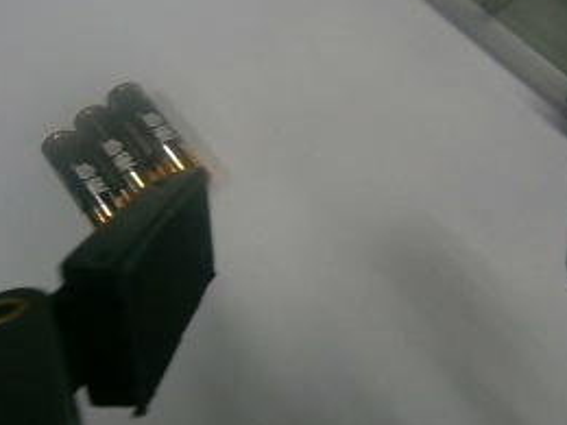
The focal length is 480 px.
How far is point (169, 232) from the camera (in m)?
0.08
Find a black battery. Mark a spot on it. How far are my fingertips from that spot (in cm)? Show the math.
Where the fingertips would meet: at (383, 201), depth ~ 11.2 cm
Black battery: at (171, 155), depth ~ 16.3 cm
Ahead = object depth - fingertip depth = 16.3 - 11.2 = 5.1 cm
Right of the fingertips ~ -6.9 cm
Down from the fingertips ~ -1.3 cm
Distance = sqrt(ahead**2 + right**2 + down**2) = sqrt(5.1**2 + (-6.9)**2 + (-1.3)**2) = 8.7 cm
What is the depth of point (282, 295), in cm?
15.8
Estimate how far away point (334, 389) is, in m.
0.15
